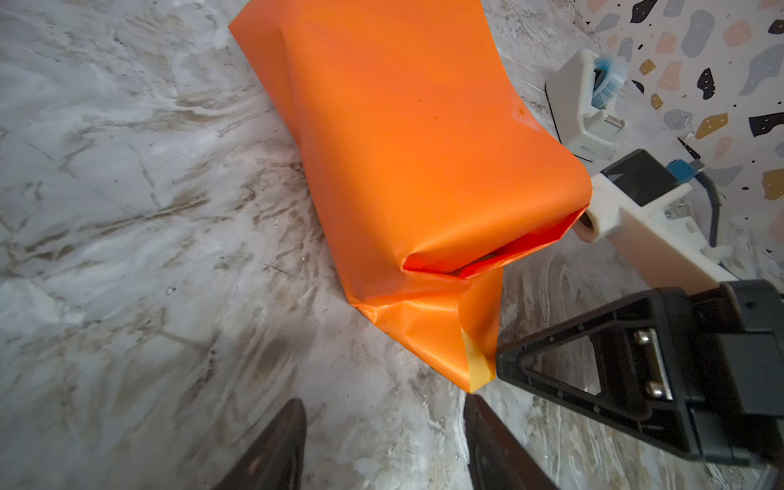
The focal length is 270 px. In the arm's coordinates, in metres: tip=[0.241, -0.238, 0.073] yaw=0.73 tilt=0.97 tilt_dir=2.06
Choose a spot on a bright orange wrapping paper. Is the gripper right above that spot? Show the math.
Bright orange wrapping paper: pixel (445, 184)
Going straight down, the gripper lands at: (349, 407)
Gap right in the picture ≈ 0.018 m
Gap up in the picture ≈ 0.080 m
Picture right, in the arm's axes = (cos(yaw), sin(yaw)) = (cos(0.73), sin(0.73)) = (0.745, 0.667)
Picture up, in the arm's axes = (-sin(yaw), cos(yaw)) = (-0.667, 0.745)
Move = gap right * picture right + gap up * picture up = 0.018 * (0.745, 0.667) + 0.080 * (-0.667, 0.745) = (-0.040, 0.072) m
Target = tip + move = (0.241, -0.238) + (-0.040, 0.072) = (0.201, -0.166) m
Distance to move = sqrt((-0.040)^2 + 0.072^2) = 0.082 m
Lined up (within 0.02 m)? 0.082 >= 0.02, so no
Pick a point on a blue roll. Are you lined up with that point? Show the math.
Blue roll: pixel (611, 63)
Going straight down, the gripper lands at: (349, 407)
Gap right in the picture ≈ 0.253 m
Gap up in the picture ≈ 0.310 m
Picture right, in the arm's axes = (cos(yaw), sin(yaw)) = (cos(0.73), sin(0.73)) = (0.745, 0.667)
Picture up, in the arm's axes = (-sin(yaw), cos(yaw)) = (-0.667, 0.745)
Move = gap right * picture right + gap up * picture up = 0.253 * (0.745, 0.667) + 0.310 * (-0.667, 0.745) = (-0.018, 0.400) m
Target = tip + move = (0.241, -0.238) + (-0.018, 0.400) = (0.223, 0.162) m
Distance to move = sqrt((-0.018)^2 + 0.400^2) = 0.400 m
Lined up (within 0.02 m)? 0.400 >= 0.02, so no
